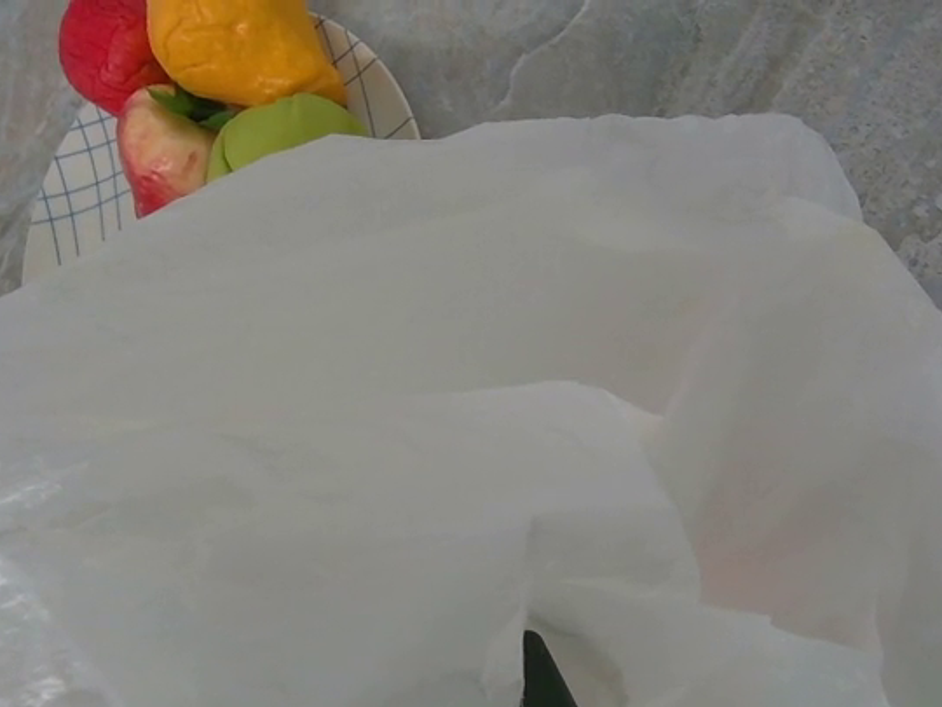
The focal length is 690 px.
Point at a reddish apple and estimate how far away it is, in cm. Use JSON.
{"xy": [161, 147], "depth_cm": 29.5}
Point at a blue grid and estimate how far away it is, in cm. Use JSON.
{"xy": [56, 217], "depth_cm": 38.2}
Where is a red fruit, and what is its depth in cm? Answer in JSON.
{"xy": [105, 42], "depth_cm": 30.6}
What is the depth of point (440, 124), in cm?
31.0
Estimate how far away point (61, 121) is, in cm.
40.2
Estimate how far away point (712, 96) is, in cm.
26.8
